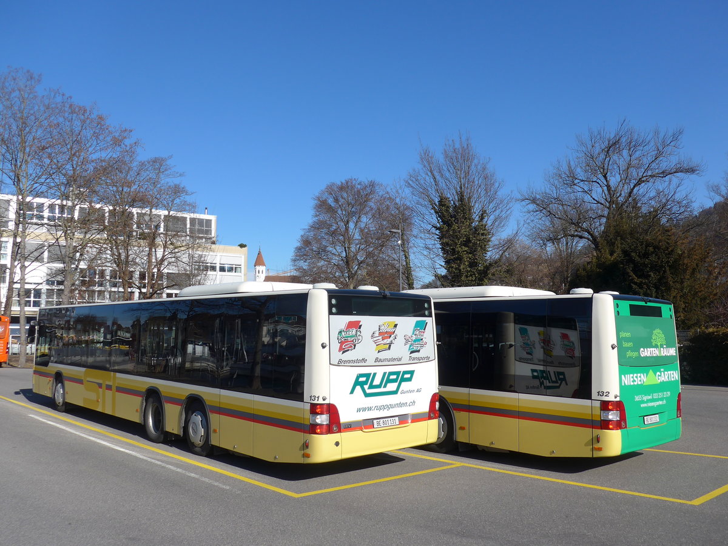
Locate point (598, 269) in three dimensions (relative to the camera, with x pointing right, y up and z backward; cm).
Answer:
(1214, 20, -3269)

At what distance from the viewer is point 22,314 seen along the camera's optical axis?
118 feet

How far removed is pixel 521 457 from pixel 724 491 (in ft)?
10.3

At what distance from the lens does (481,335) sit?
32.8 ft

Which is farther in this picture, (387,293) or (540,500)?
(387,293)

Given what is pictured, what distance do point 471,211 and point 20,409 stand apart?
76.1 ft

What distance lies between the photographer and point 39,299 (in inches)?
2457

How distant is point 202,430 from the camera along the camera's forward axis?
995cm

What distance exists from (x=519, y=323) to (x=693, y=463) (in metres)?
3.31

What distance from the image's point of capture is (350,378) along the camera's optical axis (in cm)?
815

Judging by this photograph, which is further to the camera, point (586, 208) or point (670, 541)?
point (586, 208)

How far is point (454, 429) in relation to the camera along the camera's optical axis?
1016cm

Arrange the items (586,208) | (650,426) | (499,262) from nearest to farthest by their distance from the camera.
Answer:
1. (650,426)
2. (499,262)
3. (586,208)

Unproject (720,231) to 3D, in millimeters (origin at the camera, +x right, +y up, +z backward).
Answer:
(22071, 2573, -39094)

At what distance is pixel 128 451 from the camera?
409 inches

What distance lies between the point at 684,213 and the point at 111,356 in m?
36.5

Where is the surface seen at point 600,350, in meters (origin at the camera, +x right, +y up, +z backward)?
(3.16, -1.03, -8.41)

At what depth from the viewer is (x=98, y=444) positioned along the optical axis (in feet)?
36.2

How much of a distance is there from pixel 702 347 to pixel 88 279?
33202 millimetres

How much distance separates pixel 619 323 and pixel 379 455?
4.26m

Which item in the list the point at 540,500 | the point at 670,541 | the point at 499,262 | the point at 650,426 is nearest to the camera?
the point at 670,541

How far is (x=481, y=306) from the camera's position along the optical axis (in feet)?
33.2

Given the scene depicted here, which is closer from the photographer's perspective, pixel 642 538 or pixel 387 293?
pixel 642 538
